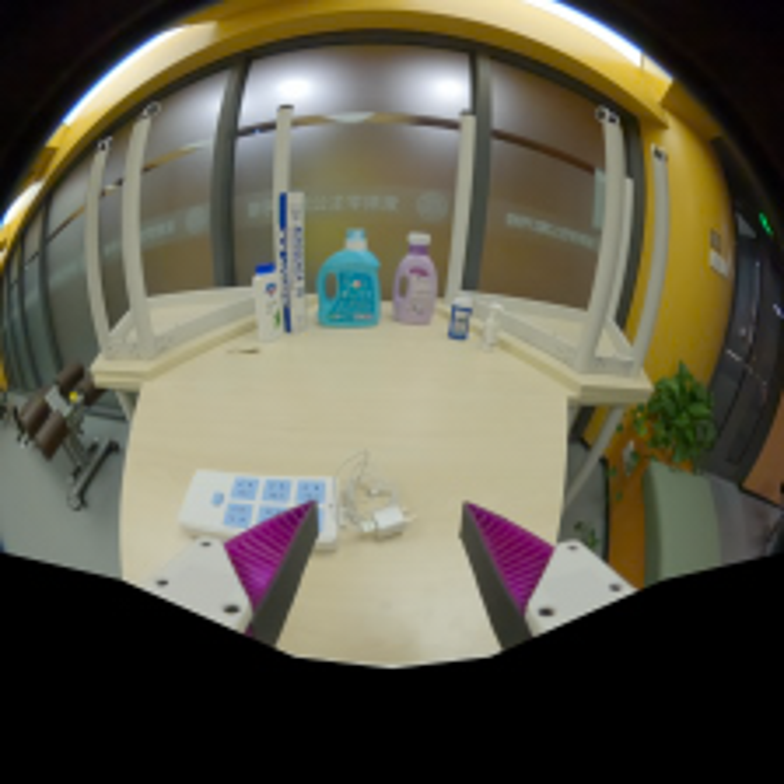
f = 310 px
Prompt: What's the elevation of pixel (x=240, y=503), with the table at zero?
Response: It's 30 millimetres up.

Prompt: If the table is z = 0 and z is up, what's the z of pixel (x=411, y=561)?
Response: It's 0 millimetres up.

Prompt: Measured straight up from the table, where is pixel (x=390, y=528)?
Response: It's 21 millimetres up.

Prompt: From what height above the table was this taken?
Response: The camera is at 324 millimetres.

